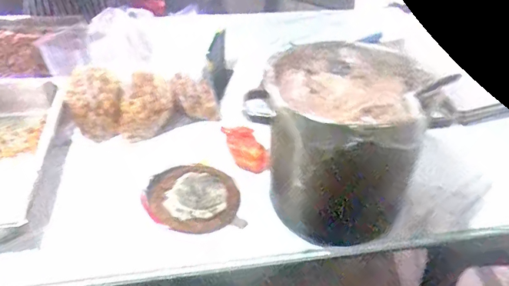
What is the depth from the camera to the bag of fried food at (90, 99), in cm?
109.9
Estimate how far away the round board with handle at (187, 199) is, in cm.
94.6
